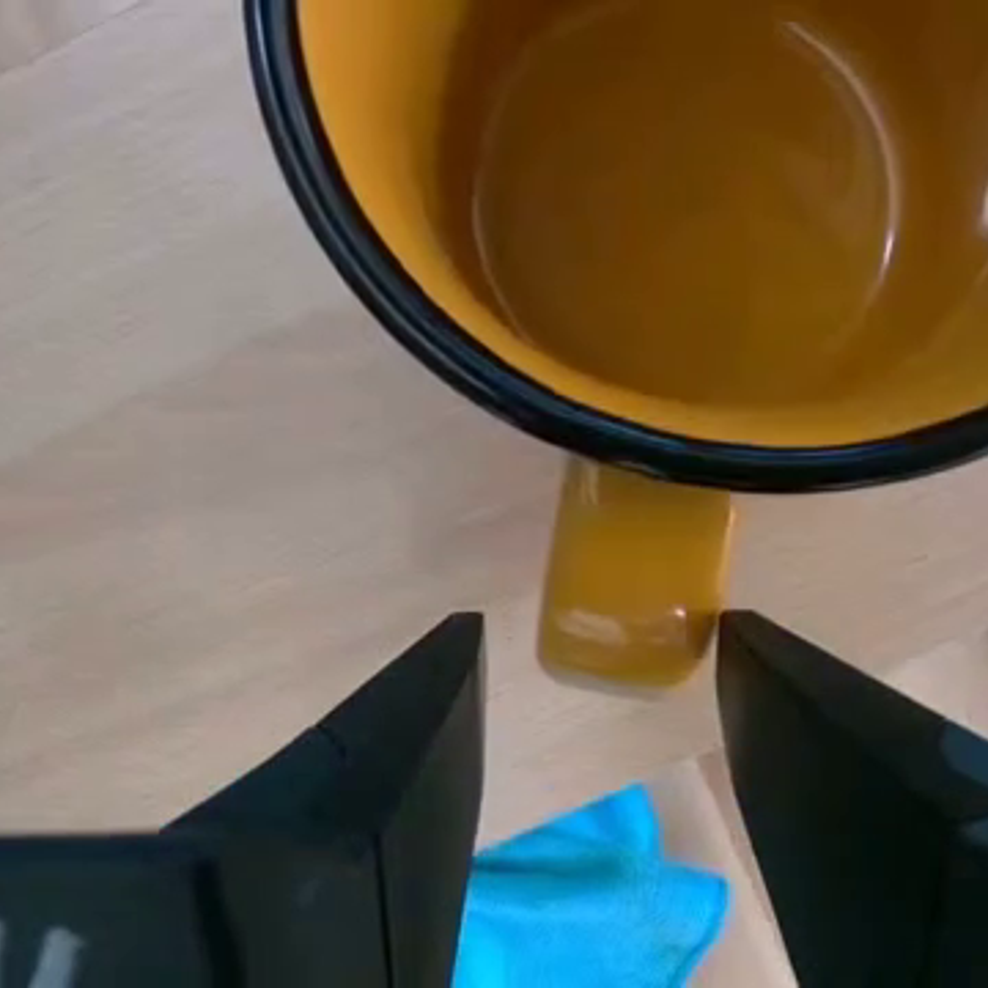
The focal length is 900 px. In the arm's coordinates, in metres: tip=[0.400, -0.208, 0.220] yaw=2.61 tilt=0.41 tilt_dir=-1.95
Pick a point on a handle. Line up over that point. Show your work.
Handle: pixel (640, 531)
Spot straight below the gripper: (611, 643)
Error right in the image ≈ 0.004 m
Error up in the image ≈ 0.014 m
Image right, in the arm's axes = (cos(yaw), sin(yaw)) = (cos(2.61), sin(2.61)) = (-0.862, 0.507)
Image up, in the arm's axes = (-sin(yaw), cos(yaw)) = (-0.507, -0.862)
Move = error right * image right + error up * image up = 0.004 * (-0.862, 0.507) + 0.014 * (-0.507, -0.862) = (-0.011, -0.010) m
Target = tip + move = (0.400, -0.208) + (-0.011, -0.010) = (0.389, -0.218) m
Distance to move = sqrt((-0.011)^2 + (-0.010)^2) = 0.015 m
Lined up before the move (within 0.02 m)? 0.015 < 0.02, so yes
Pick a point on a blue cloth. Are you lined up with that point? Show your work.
Blue cloth: pixel (585, 915)
Spot straight below the gripper: (611, 643)
Error right in the image ≈ -0.003 m
Error up in the image ≈ -0.115 m
Image right, in the arm's axes = (cos(yaw), sin(yaw)) = (cos(2.61), sin(2.61)) = (-0.862, 0.507)
Image up, in the arm's axes = (-sin(yaw), cos(yaw)) = (-0.507, -0.862)
Move = error right * image right + error up * image up = -0.003 * (-0.862, 0.507) + (-0.115) * (-0.507, -0.862) = (0.061, 0.098) m
Target = tip + move = (0.400, -0.208) + (0.061, 0.098) = (0.461, -0.110) m
Distance to move = sqrt(0.061^2 + 0.098^2) = 0.115 m
Lined up (within 0.02 m)? 0.115 >= 0.02, so no
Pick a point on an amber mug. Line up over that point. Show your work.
Amber mug: pixel (780, 237)
Spot straight below the gripper: (611, 643)
Error right in the image ≈ 0.031 m
Error up in the image ≈ 0.064 m
Image right, in the arm's axes = (cos(yaw), sin(yaw)) = (cos(2.61), sin(2.61)) = (-0.862, 0.507)
Image up, in the arm's axes = (-sin(yaw), cos(yaw)) = (-0.507, -0.862)
Move = error right * image right + error up * image up = 0.031 * (-0.862, 0.507) + 0.064 * (-0.507, -0.862) = (-0.059, -0.039) m
Target = tip + move = (0.400, -0.208) + (-0.059, -0.039) = (0.341, -0.247) m
Distance to move = sqrt((-0.059)^2 + (-0.039)^2) = 0.071 m
Lined up before the move (within 0.02 m)? 0.071 >= 0.02, so no
